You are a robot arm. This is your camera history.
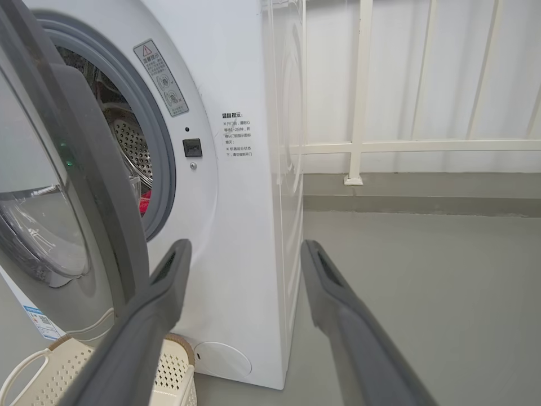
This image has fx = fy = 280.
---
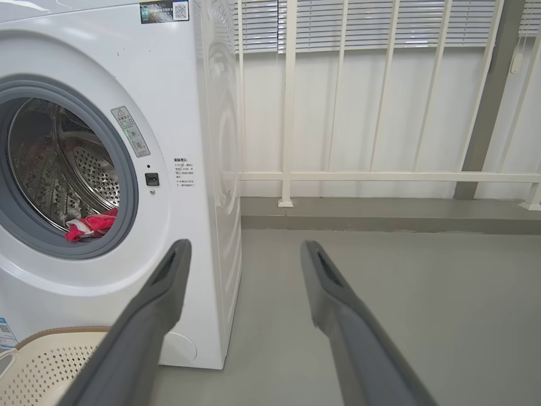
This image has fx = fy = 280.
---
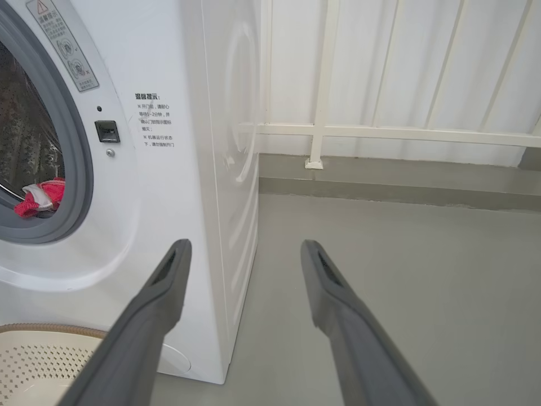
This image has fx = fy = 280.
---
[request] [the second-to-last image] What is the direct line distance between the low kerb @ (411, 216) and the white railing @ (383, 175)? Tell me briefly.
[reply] About 0.236 m, straight-line.
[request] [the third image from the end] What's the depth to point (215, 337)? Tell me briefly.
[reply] Around 0.457 m.
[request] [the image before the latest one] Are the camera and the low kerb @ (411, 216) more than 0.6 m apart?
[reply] Yes
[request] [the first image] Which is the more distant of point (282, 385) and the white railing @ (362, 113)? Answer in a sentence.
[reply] The farther one is the white railing @ (362, 113).
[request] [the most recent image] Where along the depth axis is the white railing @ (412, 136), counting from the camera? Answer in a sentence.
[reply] I'd estimate 1.189 m.
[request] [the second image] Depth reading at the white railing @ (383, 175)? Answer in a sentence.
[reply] Its depth is about 1.431 m.
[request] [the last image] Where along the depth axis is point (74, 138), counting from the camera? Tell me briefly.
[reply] Somewhere near 0.276 m.
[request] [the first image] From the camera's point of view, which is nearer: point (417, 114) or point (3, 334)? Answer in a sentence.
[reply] Point (3, 334) is nearer the lens.
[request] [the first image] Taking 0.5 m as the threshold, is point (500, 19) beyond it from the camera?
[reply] Yes
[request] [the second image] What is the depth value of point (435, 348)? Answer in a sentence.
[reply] The camera is 0.712 m from point (435, 348).
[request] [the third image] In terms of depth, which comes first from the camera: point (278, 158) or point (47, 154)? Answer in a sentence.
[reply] Point (47, 154) is in front.
